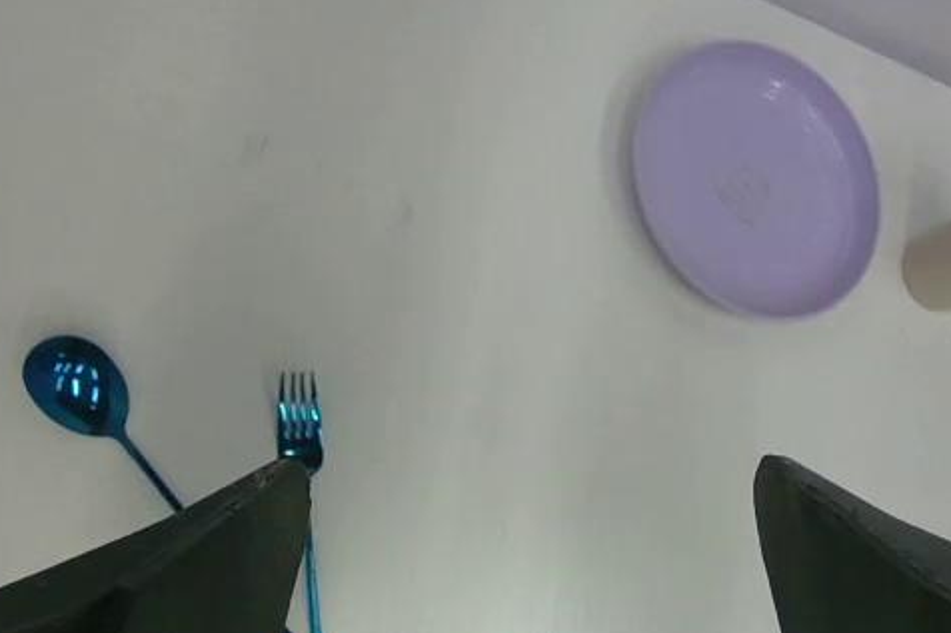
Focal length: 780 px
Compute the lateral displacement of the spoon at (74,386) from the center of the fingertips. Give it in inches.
left 9
